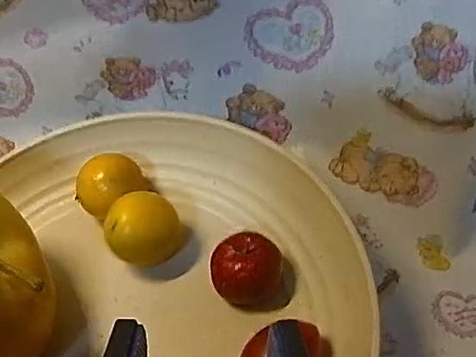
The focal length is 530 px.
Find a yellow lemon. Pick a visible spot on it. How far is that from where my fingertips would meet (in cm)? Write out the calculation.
Where the fingertips would meet: at (212, 345), depth ~ 12.9 cm
Yellow lemon: at (143, 226), depth ~ 19.4 cm
Forward = object depth - fingertip depth = 19.4 - 12.9 = 6.5 cm
Right of the fingertips ~ -2.5 cm
Down from the fingertips ~ -2.7 cm
Distance = sqrt(forward**2 + right**2 + down**2) = sqrt(6.5**2 + (-2.5)**2 + (-2.7)**2) = 7.5 cm
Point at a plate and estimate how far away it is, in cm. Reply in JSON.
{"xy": [228, 180], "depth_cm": 21.1}
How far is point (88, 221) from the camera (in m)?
0.22
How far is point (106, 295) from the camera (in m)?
0.20
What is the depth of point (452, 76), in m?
0.19
